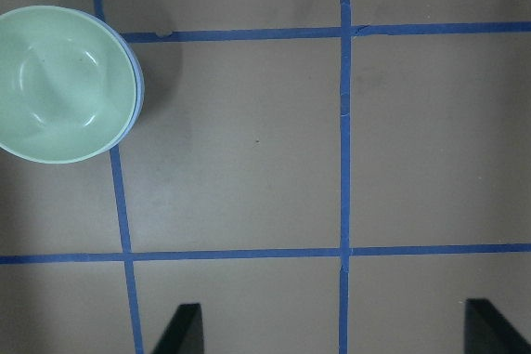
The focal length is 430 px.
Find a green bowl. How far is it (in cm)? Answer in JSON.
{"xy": [58, 82], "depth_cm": 42.5}
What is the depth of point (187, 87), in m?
0.447
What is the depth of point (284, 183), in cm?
47.0
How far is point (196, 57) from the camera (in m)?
0.440
